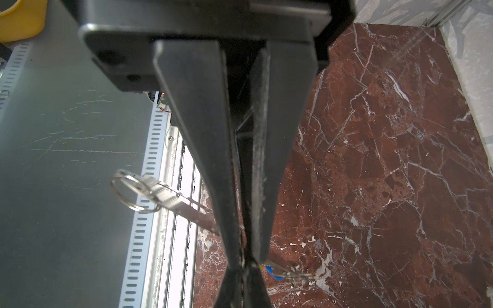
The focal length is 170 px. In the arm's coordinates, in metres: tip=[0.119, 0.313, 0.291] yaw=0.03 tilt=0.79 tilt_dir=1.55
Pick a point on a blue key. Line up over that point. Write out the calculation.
Blue key: pixel (270, 272)
Spot straight below the gripper: (231, 226)
Offset right in the image ~ 0.078 m
Offset up in the image ~ -0.080 m
Image right, in the arm's axes = (cos(yaw), sin(yaw)) = (cos(0.03), sin(0.03)) = (1.000, 0.030)
Image up, in the arm's axes = (-sin(yaw), cos(yaw)) = (-0.030, 1.000)
Move = offset right * image right + offset up * image up = 0.078 * (1.000, 0.030) + (-0.080) * (-0.030, 1.000) = (0.080, -0.078) m
Target = tip + move = (0.119, 0.313) + (0.080, -0.078) = (0.199, 0.235) m
Distance to move = sqrt(0.080**2 + (-0.078)**2) = 0.112 m
Lined up already (within 0.02 m)? 0.112 >= 0.02, so no
